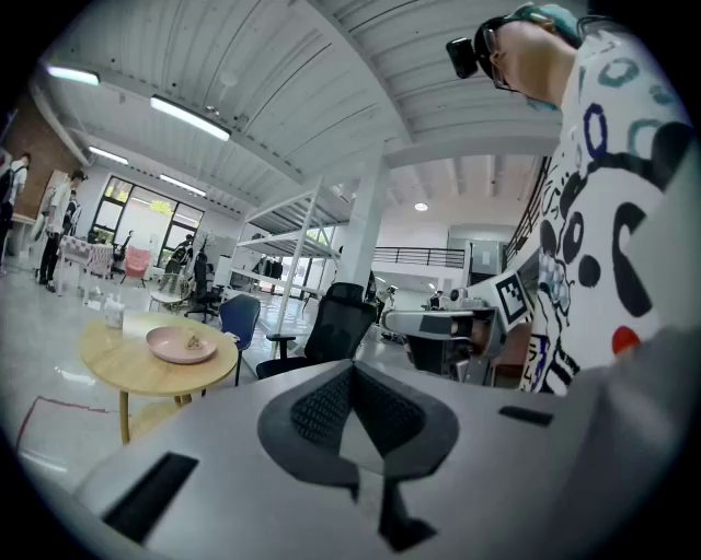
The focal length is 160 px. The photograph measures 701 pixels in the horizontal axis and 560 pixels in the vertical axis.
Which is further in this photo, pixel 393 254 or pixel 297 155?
pixel 393 254

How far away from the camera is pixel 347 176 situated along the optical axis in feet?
7.28

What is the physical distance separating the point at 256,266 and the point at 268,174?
3.96m

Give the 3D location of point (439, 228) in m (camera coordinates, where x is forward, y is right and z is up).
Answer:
(6.941, 4.205, 2.365)

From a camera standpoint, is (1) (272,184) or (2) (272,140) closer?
(2) (272,140)

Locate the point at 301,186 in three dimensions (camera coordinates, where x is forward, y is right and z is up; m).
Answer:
(2.792, -0.883, 1.730)

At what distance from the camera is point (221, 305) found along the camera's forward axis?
134.2cm

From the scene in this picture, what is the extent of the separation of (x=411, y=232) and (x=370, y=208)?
22.208 ft

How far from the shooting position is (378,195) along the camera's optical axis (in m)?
1.68

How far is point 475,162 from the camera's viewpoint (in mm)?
4142

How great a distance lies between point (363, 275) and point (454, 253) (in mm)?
6790

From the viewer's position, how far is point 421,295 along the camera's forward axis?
293.66 inches

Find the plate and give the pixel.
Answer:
[177,347]

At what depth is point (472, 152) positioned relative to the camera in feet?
4.08

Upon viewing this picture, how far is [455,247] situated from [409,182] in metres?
3.69

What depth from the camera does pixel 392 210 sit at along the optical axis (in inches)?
320.54

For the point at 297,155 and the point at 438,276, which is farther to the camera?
the point at 438,276

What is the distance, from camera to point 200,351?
0.45 m
